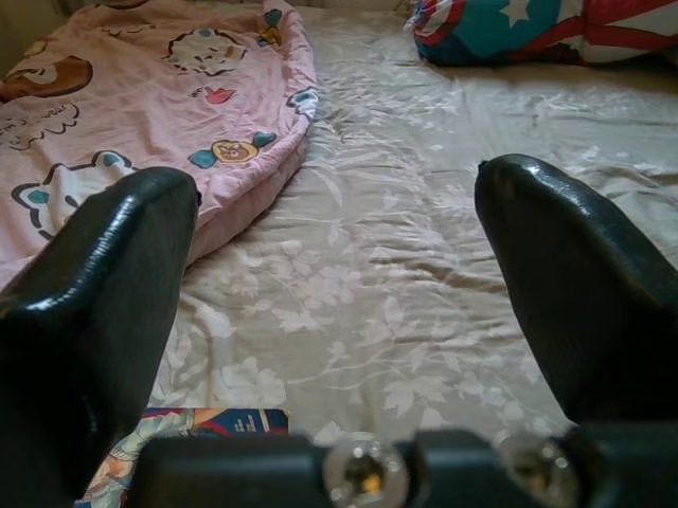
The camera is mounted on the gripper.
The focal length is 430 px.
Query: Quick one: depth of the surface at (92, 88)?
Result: approx. 81.0 cm
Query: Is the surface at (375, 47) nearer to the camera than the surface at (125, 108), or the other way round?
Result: the surface at (125, 108)
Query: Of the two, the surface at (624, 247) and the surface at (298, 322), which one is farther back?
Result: the surface at (298, 322)
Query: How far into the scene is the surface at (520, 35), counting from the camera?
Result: approx. 96.8 cm
